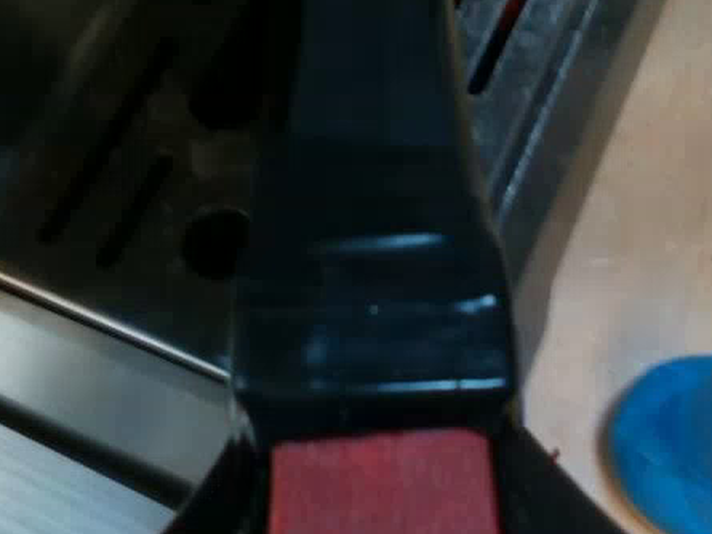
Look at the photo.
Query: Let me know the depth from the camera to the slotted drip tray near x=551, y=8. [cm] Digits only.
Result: 25.5
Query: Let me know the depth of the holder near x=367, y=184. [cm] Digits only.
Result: 9.5
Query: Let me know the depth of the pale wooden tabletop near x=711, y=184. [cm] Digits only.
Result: 29.5
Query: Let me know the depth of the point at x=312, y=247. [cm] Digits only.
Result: 9.1
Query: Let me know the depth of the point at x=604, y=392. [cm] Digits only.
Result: 26.8
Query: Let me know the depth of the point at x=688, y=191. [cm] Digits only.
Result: 29.5
